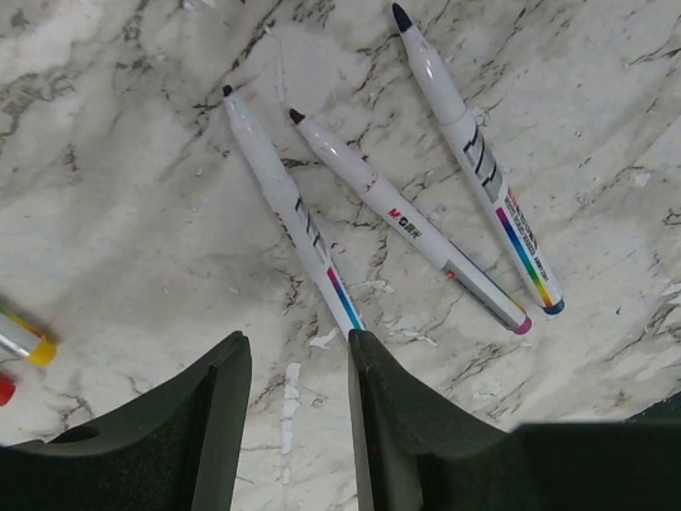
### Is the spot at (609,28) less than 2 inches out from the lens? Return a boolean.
False

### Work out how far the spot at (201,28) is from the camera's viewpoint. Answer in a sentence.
That's 5.1 inches.

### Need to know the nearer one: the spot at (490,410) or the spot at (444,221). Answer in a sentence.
It's the spot at (444,221).

